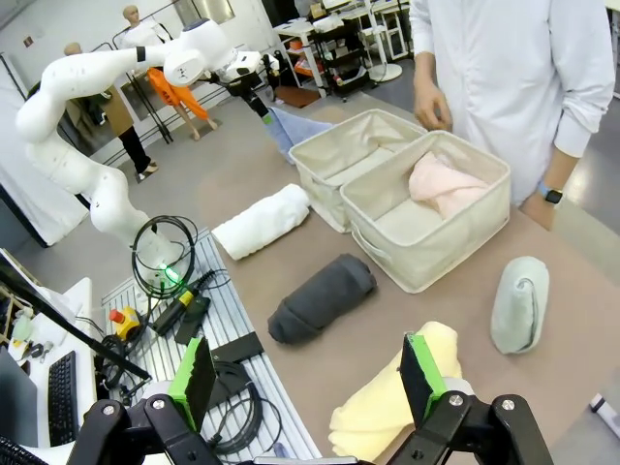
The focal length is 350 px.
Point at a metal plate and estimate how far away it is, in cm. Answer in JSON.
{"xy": [227, 324], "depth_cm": 90.8}
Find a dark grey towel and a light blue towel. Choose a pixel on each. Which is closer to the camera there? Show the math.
Dark grey towel: pixel (339, 288), depth ≈ 61.8 cm
Light blue towel: pixel (287, 128), depth ≈ 98.0 cm
Compare the depths: 61.8 < 98.0
Answer: dark grey towel
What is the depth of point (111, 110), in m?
2.709
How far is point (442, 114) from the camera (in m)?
0.754
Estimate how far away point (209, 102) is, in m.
4.126
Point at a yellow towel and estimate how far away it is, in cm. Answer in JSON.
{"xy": [371, 418], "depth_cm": 43.2}
